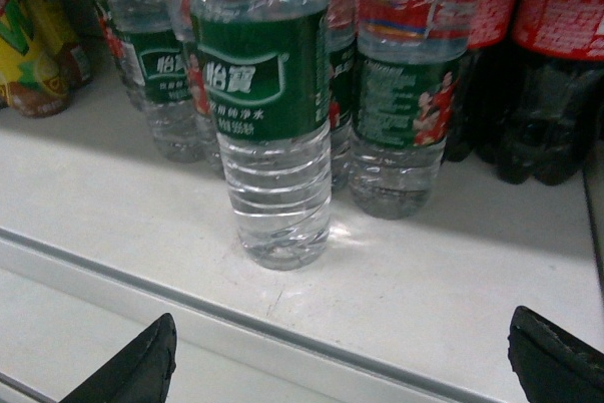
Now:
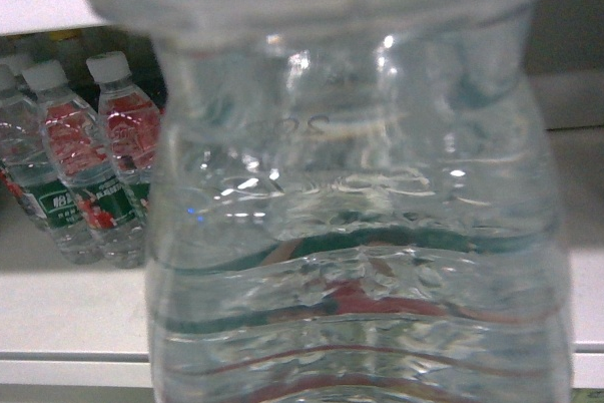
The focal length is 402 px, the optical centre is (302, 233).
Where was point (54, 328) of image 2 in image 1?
[126, 236]
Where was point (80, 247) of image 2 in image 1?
[178, 138]
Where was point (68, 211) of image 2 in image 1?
[174, 82]
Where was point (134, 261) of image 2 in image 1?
hidden
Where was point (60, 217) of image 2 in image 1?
[162, 88]
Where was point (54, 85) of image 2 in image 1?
out of view
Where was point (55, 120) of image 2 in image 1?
out of view
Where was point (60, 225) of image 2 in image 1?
[160, 100]
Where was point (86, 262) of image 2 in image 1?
[181, 159]
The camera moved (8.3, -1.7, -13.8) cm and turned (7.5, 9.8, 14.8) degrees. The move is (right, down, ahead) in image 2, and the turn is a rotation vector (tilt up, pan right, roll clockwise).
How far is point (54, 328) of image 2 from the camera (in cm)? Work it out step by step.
Same point in image 1: (126, 236)
Lens distortion: small
Corrected for the turn = (126, 236) rotated by (-7.5, -9.8, -14.8) degrees = (48, 351)
Disparity in y = 351 − 328 = 23 px
Pixels from centre = 351 − 233 = 118 px
Depth = (focal length × move down − pixels from centre × move ahead) / disparity = (402 × (-1.7) − 118 × (-13.8)) / 23 = (-683.4 − (-1628.4)) / 23 = 945 / 23 = 41.1 cm
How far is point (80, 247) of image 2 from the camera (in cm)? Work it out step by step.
Same point in image 1: (178, 138)
Lens distortion: small
Corrected for the turn = (178, 138) rotated by (-7.5, -9.8, -14.8) degrees = (86, 232)
Disparity in y = 232 − 247 = -15 px
Pixels from centre = 232 − 233 = -1 px
Depth = (focal length × move down − pixels from centre × move ahead) / disparity = (402 × (-1.7) − (-1) × (-13.8)) / (-15) = (-683.4 − 13.8) / (-15) = -697.2 / (-15) = 46.5 cm
